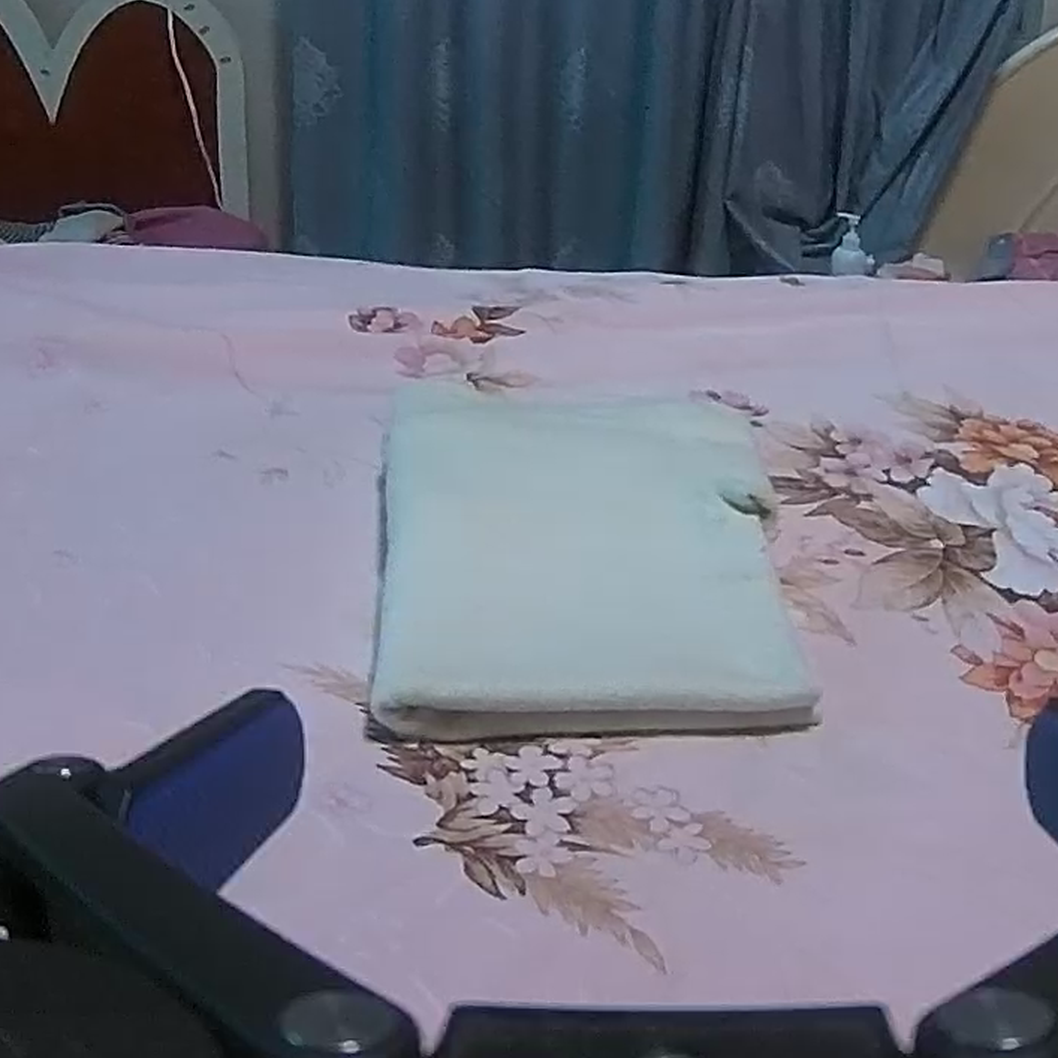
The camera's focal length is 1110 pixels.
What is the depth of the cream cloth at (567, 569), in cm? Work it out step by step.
Real size ≈ 18.2 cm
Opposite edges: (379, 558), (779, 583)
Size in the image = √((779 − 379)² + (583 − 558)²) = 401 px
Depth = focal length × real size ÷ size in the image = 1110 × 18.2 ÷ 401 = 50.4 cm
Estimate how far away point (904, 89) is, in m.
1.89
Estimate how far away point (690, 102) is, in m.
1.85
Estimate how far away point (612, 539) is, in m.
0.52
